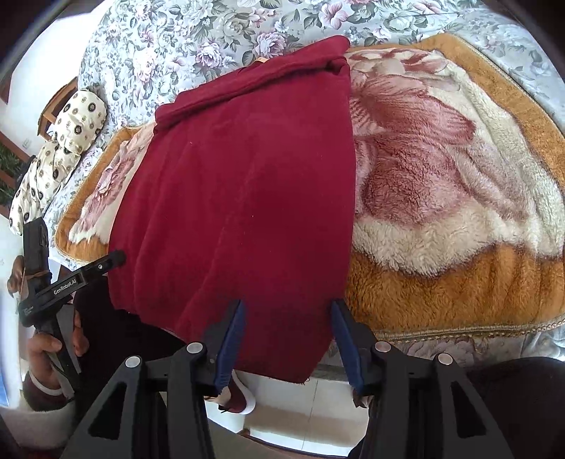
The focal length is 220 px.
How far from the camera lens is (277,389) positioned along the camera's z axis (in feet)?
1.680

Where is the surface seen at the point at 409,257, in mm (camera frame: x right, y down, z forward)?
(71, 4, 109)

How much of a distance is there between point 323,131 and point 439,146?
0.088m

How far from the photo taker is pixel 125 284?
0.213 m

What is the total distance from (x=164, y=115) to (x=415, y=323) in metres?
0.465

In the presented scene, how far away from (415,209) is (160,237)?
0.209 m

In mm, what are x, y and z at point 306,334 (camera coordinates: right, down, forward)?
(13, 49, 120)

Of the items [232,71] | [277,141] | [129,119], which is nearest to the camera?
[277,141]

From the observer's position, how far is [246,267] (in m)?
0.129

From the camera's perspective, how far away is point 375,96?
16.0 cm

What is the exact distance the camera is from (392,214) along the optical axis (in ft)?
0.388

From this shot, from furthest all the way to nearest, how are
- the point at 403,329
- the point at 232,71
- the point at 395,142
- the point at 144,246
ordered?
the point at 232,71
the point at 144,246
the point at 395,142
the point at 403,329

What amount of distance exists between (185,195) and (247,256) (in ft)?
0.361

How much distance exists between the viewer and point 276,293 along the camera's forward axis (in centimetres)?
12.4

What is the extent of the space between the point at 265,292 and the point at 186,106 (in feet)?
1.155

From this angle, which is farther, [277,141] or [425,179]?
[277,141]

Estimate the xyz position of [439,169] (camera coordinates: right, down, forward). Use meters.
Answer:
(0.104, -0.055, 0.112)

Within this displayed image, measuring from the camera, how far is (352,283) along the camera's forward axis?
12.2cm

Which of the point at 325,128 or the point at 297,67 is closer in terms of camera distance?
the point at 325,128

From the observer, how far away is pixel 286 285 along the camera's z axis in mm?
123

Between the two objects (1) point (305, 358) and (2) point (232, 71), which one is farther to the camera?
(2) point (232, 71)

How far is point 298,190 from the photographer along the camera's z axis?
13.0cm

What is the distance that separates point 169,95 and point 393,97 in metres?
0.609
